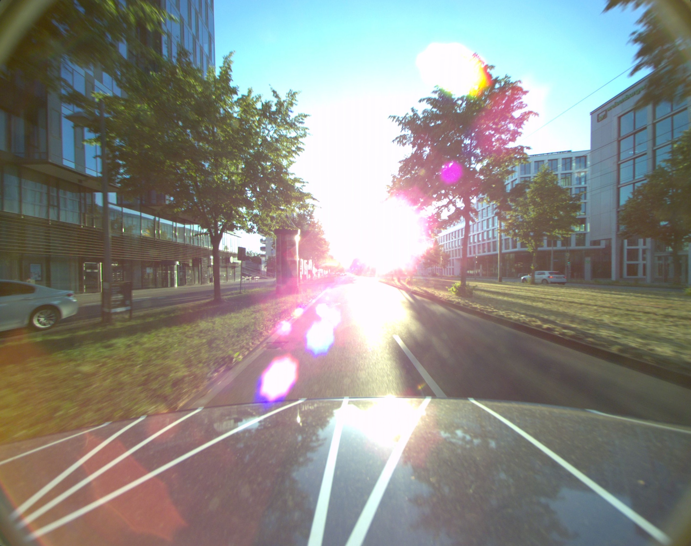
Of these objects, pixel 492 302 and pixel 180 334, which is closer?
pixel 180 334

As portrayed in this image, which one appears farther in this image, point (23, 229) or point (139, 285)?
point (139, 285)

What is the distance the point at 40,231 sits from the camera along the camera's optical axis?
15.7 m

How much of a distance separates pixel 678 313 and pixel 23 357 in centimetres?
1699

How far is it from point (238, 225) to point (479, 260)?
29649 millimetres

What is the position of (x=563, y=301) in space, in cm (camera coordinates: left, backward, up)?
(-988, -1107, -115)

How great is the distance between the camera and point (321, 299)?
14.4m

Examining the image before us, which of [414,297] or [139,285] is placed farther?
[139,285]

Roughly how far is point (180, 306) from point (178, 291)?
434 inches

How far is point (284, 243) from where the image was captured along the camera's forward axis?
15.8 metres

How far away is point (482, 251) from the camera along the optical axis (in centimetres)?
7265

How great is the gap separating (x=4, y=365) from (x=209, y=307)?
23.0 ft

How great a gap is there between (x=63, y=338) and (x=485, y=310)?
1203cm

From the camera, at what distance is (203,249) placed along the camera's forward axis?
107 ft

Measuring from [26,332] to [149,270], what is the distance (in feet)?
69.2

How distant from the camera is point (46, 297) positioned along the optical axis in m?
6.84

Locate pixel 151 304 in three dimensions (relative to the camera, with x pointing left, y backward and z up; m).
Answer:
(10.73, -13.35, -1.56)

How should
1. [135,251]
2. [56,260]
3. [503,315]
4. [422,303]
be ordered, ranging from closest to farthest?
[503,315], [422,303], [56,260], [135,251]

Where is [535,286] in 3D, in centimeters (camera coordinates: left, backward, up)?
(-1592, -2049, -93)

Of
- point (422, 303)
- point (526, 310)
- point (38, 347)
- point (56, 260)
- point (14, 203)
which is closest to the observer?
point (38, 347)

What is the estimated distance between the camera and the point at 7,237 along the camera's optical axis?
1410 cm

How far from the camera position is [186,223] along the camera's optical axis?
1223 inches

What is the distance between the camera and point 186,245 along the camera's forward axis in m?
28.5
